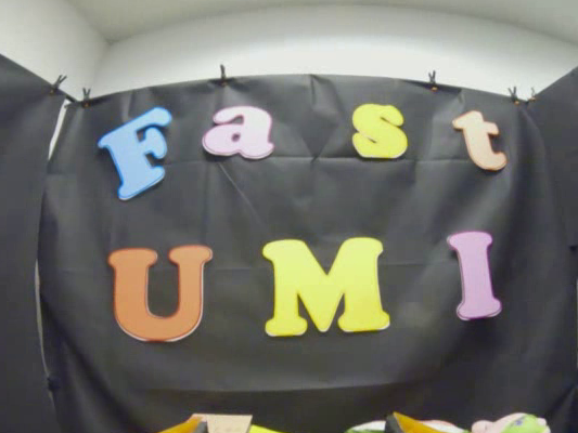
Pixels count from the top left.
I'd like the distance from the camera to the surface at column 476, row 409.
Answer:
0.86 meters
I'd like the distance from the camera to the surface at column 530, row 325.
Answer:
0.95 meters
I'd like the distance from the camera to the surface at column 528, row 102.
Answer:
1.27 meters
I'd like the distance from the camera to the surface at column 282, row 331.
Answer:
0.97 meters
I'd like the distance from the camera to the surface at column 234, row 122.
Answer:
1.27 meters
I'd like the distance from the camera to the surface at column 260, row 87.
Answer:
1.32 meters
